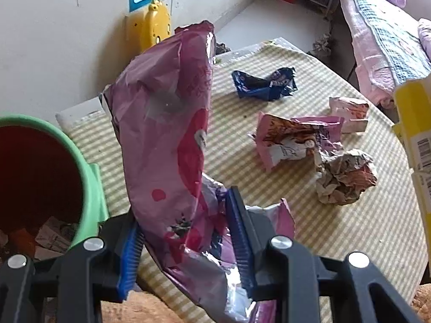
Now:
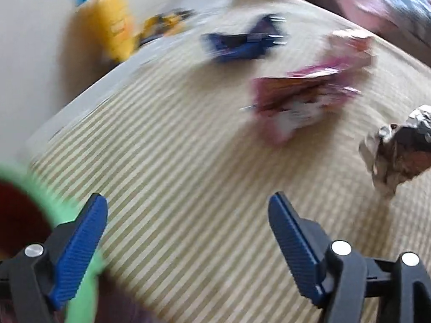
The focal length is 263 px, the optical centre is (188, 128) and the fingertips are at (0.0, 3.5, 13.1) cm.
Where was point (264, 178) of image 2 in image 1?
[248, 190]
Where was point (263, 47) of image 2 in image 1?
[279, 94]
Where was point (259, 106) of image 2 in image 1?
[260, 136]
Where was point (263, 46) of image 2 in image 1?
[279, 93]
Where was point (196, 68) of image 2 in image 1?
[217, 96]
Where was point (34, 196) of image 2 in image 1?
[67, 153]
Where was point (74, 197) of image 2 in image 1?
[98, 163]
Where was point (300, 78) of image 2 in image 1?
[296, 122]
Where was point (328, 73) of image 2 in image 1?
[321, 125]
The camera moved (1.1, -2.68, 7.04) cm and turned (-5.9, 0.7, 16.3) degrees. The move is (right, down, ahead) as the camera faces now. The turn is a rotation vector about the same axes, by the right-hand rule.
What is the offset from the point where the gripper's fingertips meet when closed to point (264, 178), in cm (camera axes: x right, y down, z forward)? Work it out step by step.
Match in image 1: (248, 190)
Lens distortion: small
With the camera's turn undone = (248, 190) rotated by (5.9, -0.7, -16.3) degrees = (255, 144)
Shift in y = 144 − 178 = -34 px
Pixels from centre = 144 − 128 = 16 px
Depth = (focal length × move down − pixels from centre × move ahead) ÷ shift = (263 × (-2.68) − 16 × 7.04) ÷ (-34) = (-704.84 − 112.64) ÷ (-34) = -817.48 ÷ (-34) = 24.0 cm
Right of the camera ≈ 7.2 cm
Down from the camera ≈ 4.8 cm
From the fingertips = (right, down, depth) − fingertips = (7.2, 4.8, 24.0) − (0.0, 3.5, 13.1) = (7.2, 1.3, 10.9) cm
Between the fingers? no
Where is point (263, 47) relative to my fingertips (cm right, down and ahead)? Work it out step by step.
Match in image 1: (279, 94)
Lens distortion: small
With the camera's turn undone = (279, 94) rotated by (5.9, -0.7, -16.3) degrees = (260, 42)
Shift in y = 42 − 47 = -5 px, too small to triangulate
Estimated depth ≈ 32.7 cm
Right of the camera ≈ 9.8 cm
Down from the camera ≈ -10.7 cm
From the fingertips = (right, down, depth) − fingertips = (9.8, -10.7, 32.7) − (0.0, 3.5, 13.1) = (9.8, -14.2, 19.6) cm
Between the fingers? no
